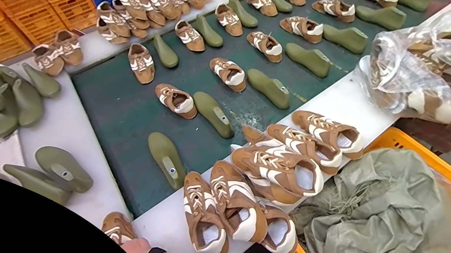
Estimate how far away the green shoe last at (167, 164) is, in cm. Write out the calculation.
Opposite edges: (150, 133), (183, 185)
Physical span parallel to the image plane ≈ 20.8 cm
Apparent span = √((183 - 150)² + (185 - 133)²) = 62 px
Focal length ≈ 220 px
Distance = focal length · physical span / apparent span = 220 · 20.8 / 62 = 73.8 cm
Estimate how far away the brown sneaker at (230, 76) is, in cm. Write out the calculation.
Opposite edges: (213, 58), (244, 89)
Physical span parallel to the image plane ≈ 19.5 cm
Apparent span = √((244 - 213)² + (89 - 58)²) = 44 px
Distance = focal length · physical span / apparent span = 220 · 19.5 / 44 = 97.5 cm
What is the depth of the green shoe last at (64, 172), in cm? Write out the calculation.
Opposite edges: (41, 147), (86, 192)
Physical span parallel to the image plane ≈ 19.7 cm
Apparent span = √((86 - 41)² + (192 - 147)²) = 64 px
Distance = focal length · physical span / apparent span = 220 · 19.7 / 64 = 67.7 cm
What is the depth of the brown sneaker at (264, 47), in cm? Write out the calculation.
Opposite edges: (250, 33), (281, 60)
Physical span parallel to the image plane ≈ 20.2 cm
Apparent span = √((281 - 250)² + (60 - 33)²) = 41 px
Distance = focal length · physical span / apparent span = 220 · 20.2 / 41 = 108.4 cm
